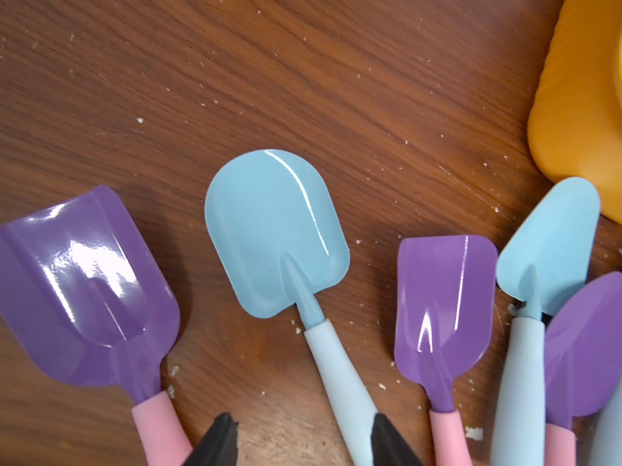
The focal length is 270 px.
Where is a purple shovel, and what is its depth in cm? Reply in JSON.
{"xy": [73, 285], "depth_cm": 13.5}
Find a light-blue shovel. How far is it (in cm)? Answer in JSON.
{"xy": [276, 235], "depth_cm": 16.2}
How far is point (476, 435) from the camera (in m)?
0.18
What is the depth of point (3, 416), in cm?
13.4
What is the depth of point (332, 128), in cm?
18.3
